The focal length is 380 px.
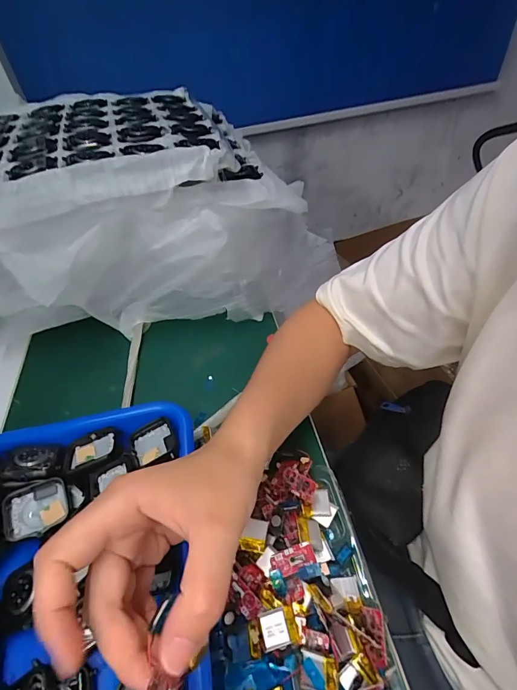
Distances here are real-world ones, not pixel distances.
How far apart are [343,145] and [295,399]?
1057 mm

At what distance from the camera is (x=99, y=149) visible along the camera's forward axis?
1.216 feet

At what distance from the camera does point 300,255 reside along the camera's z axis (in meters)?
0.458

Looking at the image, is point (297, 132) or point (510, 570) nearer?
point (510, 570)

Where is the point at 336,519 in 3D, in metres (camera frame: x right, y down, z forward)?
(0.058, 0.130, 0.281)

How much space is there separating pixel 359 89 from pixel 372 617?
3.024 feet

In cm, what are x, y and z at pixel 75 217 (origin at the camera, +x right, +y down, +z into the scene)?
(-16.9, -11.7, 34.8)

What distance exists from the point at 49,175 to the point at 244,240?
0.186m

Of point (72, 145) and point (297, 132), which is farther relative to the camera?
point (297, 132)

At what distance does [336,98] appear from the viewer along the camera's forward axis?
81.9cm

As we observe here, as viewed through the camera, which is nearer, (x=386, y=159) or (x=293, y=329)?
(x=293, y=329)

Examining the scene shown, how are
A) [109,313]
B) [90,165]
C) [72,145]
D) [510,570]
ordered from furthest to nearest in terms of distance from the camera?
1. [109,313]
2. [72,145]
3. [90,165]
4. [510,570]

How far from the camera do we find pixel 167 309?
414 mm

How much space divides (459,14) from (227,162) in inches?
29.55

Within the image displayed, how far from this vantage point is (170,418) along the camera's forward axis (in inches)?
12.53

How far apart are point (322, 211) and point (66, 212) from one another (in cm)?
101.3

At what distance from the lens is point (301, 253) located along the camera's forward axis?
1.510ft

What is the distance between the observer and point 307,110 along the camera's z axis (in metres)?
0.854

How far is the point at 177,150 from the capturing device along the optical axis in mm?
352

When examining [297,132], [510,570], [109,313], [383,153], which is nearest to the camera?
[510,570]

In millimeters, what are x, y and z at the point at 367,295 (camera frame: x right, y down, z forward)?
(92, -41, 317)

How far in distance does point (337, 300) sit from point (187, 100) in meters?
0.326

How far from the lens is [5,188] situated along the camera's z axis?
333mm
